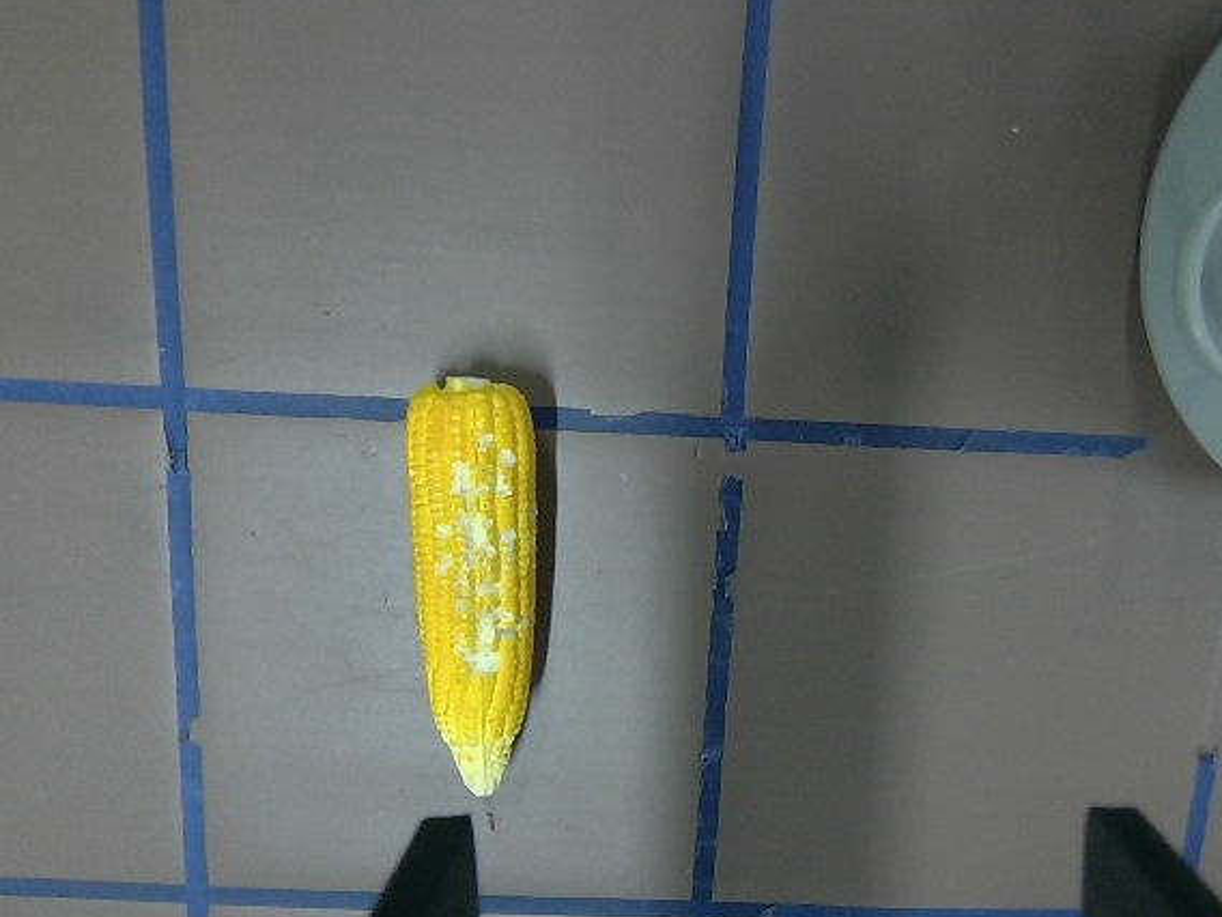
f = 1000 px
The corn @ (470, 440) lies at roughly 38.3 cm from the camera.
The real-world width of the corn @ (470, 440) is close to 4.6 cm.
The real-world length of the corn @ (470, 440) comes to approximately 17.8 cm.
